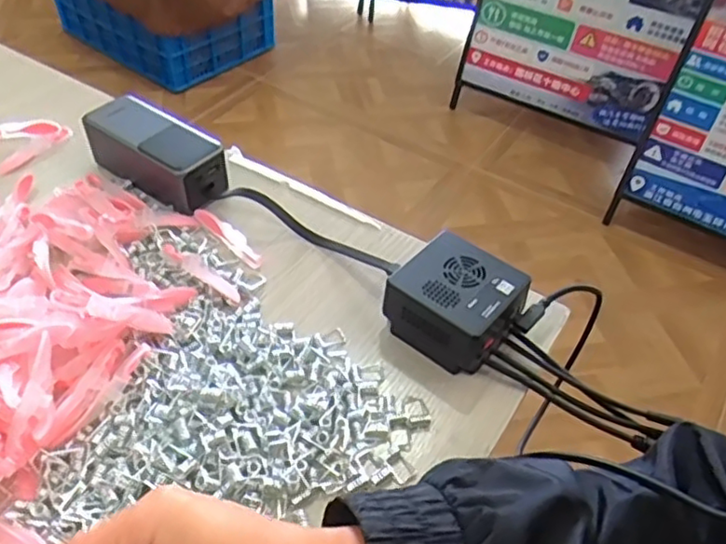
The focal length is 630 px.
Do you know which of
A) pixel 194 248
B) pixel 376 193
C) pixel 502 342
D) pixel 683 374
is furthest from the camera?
pixel 376 193

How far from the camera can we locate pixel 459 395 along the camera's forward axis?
43.4 cm

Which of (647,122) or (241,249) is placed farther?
(647,122)

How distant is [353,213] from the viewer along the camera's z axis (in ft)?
1.834

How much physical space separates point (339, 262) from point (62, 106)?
1.242 ft

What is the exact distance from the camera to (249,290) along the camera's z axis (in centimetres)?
48.3

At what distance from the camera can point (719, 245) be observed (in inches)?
63.67

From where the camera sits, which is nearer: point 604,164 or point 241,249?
point 241,249

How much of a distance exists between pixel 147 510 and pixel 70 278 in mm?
262

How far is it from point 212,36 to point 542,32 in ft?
3.161

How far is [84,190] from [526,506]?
0.437m

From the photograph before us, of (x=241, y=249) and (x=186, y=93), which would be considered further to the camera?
(x=186, y=93)

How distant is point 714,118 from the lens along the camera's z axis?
1576mm

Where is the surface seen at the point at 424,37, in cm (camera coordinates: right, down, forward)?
(23.5, -89.6, 242.5)

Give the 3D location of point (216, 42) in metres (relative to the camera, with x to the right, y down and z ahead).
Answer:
(-0.433, -0.680, 1.879)

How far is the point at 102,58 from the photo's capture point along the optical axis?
6.601 feet

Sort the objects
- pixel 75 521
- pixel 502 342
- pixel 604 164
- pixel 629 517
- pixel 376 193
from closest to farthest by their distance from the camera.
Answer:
pixel 629 517, pixel 75 521, pixel 502 342, pixel 376 193, pixel 604 164

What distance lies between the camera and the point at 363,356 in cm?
44.9

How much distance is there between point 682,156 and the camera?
158.7 cm

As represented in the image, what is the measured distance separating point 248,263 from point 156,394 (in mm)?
138

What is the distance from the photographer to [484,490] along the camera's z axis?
12.30 inches

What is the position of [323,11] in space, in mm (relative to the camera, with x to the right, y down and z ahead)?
(-149, -988, 2407)

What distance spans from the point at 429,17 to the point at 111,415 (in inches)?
85.38
